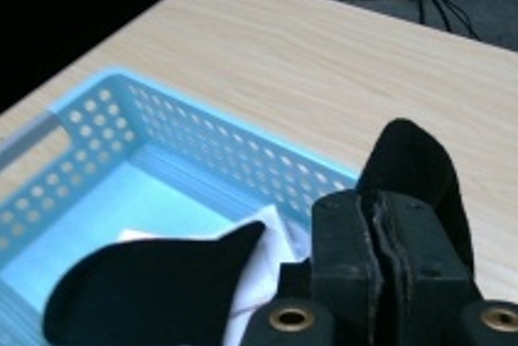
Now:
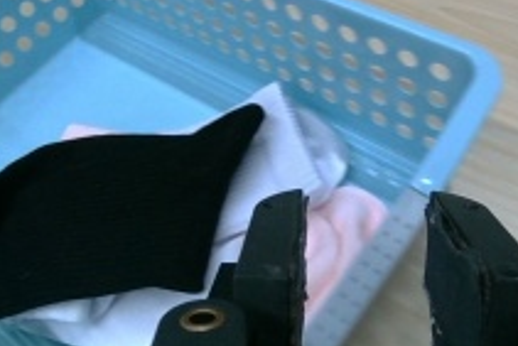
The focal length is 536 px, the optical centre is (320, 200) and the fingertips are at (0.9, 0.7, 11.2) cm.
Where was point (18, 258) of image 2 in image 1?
[93, 325]
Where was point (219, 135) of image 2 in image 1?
[234, 241]
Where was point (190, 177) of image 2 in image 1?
[213, 270]
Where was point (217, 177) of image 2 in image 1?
[232, 270]
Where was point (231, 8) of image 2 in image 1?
[244, 152]
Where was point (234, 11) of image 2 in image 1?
[245, 154]
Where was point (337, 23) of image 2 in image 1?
[314, 170]
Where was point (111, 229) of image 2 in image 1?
[159, 305]
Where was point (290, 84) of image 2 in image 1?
[283, 204]
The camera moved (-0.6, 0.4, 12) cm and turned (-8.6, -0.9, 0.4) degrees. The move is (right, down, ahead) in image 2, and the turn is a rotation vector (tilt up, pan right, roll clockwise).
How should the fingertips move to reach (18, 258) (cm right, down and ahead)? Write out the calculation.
Same point in image 1: (93, 325)
Lens distortion: small
Without the rotation = (93, 325) rotated by (8.6, 0.9, -0.4) degrees = (109, 243)
Parallax in x = 109 − 18 = 91 px
Pixels from centre = 109 − 320 = -211 px
Depth = (focal length × move right − pixels from centre × move ahead) ÷ parallax = (536 × (-0.6) − (-211) × 12) ÷ 91 = (-321.6 − (-2532)) ÷ 91 = 2210.4 ÷ 91 = 24.3 cm
Right of the camera = (x − centre x) × depth ÷ focal length = (18 − 320) × 24.3 ÷ 536 = -13.7 cm
Down from the camera = (y − centre y) × depth ÷ focal length = (258 − 200) × 24.3 ÷ 536 = 2.6 cm
Offset = (right, down, depth) − fingertips = (-13.7, 2.6, 24.3) − (0.9, 0.7, 11.2) = (-14.6, 1.9, 13.1) cm
Between the fingers? no
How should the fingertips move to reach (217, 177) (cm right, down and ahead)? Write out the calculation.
Same point in image 1: (232, 270)
Lens distortion: small
Without the rotation = (232, 270) rotated by (8.6, 0.9, -0.4) degrees = (242, 190)
Parallax in x = 242 − 217 = 25 px
Pixels from centre = 242 − 320 = -78 px
Depth = (focal length × move right − pixels from centre × move ahead) ÷ parallax = (536 × (-0.6) − (-78) × 12) ÷ 25 = (-321.6 − (-936)) ÷ 25 = 614.4 ÷ 25 = 24.6 cm
Right of the camera = (x − centre x) × depth ÷ focal length = (217 − 320) × 24.6 ÷ 536 = -4.7 cm
Down from the camera = (y − centre y) × depth ÷ focal length = (177 − 200) × 24.6 ÷ 536 = -1.1 cm
Offset = (right, down, depth) − fingertips = (-4.7, -1.1, 24.6) − (0.9, 0.7, 11.2) = (-5.6, -1.8, 13.4) cm
Between the fingers? no
